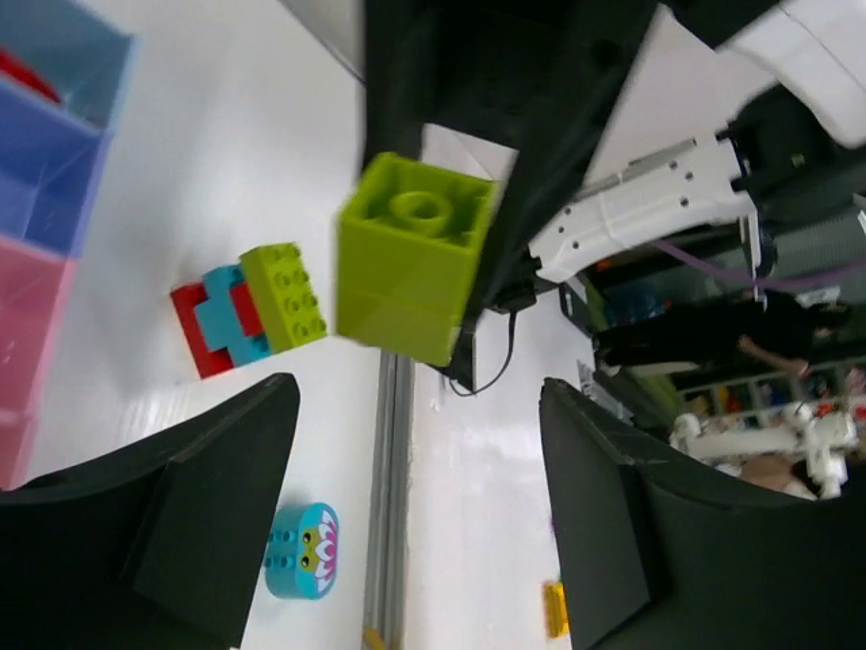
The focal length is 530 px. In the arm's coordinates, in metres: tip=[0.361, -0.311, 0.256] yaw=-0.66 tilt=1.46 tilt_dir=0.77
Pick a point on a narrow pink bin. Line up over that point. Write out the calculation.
Narrow pink bin: pixel (34, 276)
Going straight down, the gripper lands at: (61, 492)
Gap right in the image ≈ -0.059 m
Gap up in the image ≈ 0.082 m
Image right, in the arm's axes = (cos(yaw), sin(yaw)) = (cos(-0.66), sin(-0.66)) = (0.790, -0.613)
Image up, in the arm's axes = (-sin(yaw), cos(yaw)) = (0.613, 0.790)
Move = gap right × image right + gap up × image up = -0.059 × (0.790, -0.613) + 0.082 × (0.613, 0.790) = (0.004, 0.101) m
Target = tip + move = (0.361, -0.311) + (0.004, 0.101) = (0.365, -0.210) m
Distance to move = √(0.004² + 0.101²) = 0.101 m
Lined up already (within 0.02 m)? 0.101 ≥ 0.02, so no
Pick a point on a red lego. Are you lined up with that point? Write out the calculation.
Red lego: pixel (241, 298)
Going straight down, the gripper lands at: (61, 492)
Gap right in the image ≈ 0.040 m
Gap up in the image ≈ 0.116 m
Image right, in the arm's axes = (cos(yaw), sin(yaw)) = (cos(-0.66), sin(-0.66)) = (0.790, -0.613)
Image up, in the arm's axes = (-sin(yaw), cos(yaw)) = (0.613, 0.790)
Move = gap right × image right + gap up × image up = 0.040 × (0.790, -0.613) + 0.116 × (0.613, 0.790) = (0.103, 0.067) m
Target = tip + move = (0.361, -0.311) + (0.103, 0.067) = (0.464, -0.244) m
Distance to move = √(0.103² + 0.067²) = 0.123 m
Lined up (within 0.02 m)? 0.123 ≥ 0.02, so no
